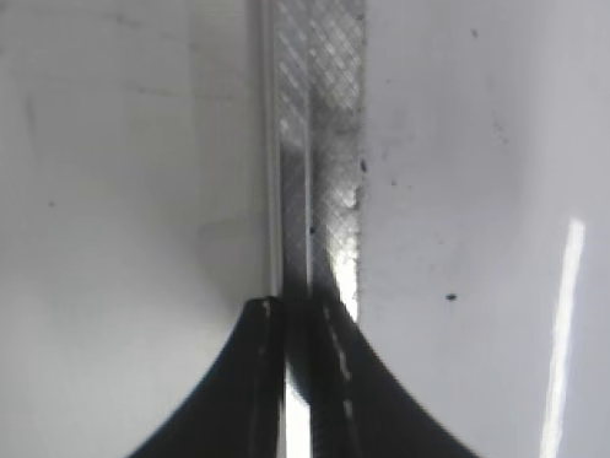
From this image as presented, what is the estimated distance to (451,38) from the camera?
114 millimetres

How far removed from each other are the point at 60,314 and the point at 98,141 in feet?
0.122

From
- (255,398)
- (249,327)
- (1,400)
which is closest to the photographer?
(255,398)

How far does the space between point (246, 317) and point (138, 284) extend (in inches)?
1.08

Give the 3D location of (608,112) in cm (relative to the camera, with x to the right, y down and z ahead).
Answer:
(6.1, -2.4, 12.5)

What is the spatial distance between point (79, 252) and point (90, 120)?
0.027 m

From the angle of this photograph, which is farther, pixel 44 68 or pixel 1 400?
pixel 1 400

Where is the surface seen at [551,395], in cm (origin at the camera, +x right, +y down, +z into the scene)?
(5.6, 3.8, 14.6)

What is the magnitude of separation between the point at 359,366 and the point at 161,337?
0.173 ft

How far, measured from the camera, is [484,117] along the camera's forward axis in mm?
121

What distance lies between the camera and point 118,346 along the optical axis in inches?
5.03

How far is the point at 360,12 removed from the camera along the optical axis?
4.29 inches

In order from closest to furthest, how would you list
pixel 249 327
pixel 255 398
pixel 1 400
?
pixel 255 398
pixel 249 327
pixel 1 400

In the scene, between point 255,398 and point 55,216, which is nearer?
point 255,398

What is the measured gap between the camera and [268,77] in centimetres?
11.2

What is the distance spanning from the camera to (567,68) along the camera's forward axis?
12.0 cm

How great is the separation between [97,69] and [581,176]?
3.92 inches

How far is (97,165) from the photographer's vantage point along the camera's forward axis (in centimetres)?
11.4

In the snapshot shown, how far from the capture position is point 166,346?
0.130m

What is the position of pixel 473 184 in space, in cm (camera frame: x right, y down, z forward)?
(3.4, -0.9, 12.5)

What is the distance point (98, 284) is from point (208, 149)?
0.117 feet

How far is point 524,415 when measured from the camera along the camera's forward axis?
0.479ft

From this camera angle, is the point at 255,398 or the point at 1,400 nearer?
the point at 255,398
